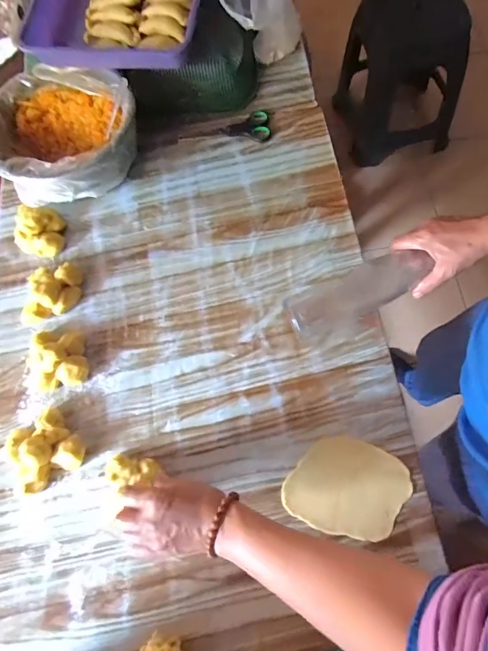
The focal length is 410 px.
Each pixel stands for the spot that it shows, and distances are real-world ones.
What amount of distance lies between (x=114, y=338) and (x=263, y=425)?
0.840 ft

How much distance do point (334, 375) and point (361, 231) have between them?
3.673 ft

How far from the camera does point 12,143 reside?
0.698 meters

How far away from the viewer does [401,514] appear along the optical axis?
52.4cm

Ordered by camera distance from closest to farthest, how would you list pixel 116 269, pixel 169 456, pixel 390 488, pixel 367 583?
pixel 367 583, pixel 390 488, pixel 169 456, pixel 116 269

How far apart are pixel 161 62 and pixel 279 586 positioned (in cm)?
68.7

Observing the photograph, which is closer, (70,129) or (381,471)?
(381,471)

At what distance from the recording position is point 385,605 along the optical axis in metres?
0.314

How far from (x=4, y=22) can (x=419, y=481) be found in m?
2.319

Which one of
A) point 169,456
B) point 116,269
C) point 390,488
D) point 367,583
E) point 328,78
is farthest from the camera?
point 328,78

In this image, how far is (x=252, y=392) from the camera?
23.12 inches

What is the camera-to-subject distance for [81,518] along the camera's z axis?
574 millimetres

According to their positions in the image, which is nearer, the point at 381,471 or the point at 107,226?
the point at 381,471

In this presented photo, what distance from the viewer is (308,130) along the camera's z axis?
0.692 meters

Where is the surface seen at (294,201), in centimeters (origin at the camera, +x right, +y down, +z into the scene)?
(8.6, -20.7, 66.4)

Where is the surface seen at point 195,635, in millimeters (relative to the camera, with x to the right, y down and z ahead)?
(-53, 356, 523)

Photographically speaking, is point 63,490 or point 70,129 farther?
point 70,129

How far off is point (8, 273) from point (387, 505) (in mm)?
652

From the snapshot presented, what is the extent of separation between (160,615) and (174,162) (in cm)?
65.5

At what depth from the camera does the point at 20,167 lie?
2.002ft

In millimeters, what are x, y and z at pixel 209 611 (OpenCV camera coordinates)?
(-37, 337, 531)

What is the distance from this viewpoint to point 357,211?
1.538 m

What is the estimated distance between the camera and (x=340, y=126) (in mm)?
1633
